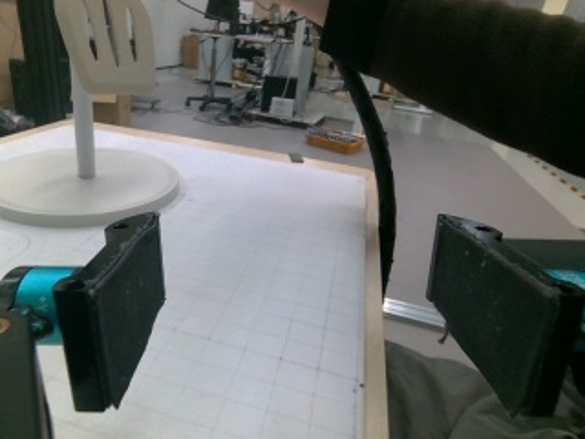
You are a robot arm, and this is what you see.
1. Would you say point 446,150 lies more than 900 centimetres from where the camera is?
No
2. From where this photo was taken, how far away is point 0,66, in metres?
About 2.618 metres from the camera.
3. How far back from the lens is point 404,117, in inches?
The camera is 169.3 inches from point 404,117.
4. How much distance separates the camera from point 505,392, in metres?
0.077 metres.
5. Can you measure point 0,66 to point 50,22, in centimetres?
Close to 192.0 centimetres.
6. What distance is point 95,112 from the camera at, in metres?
2.412 metres or so.
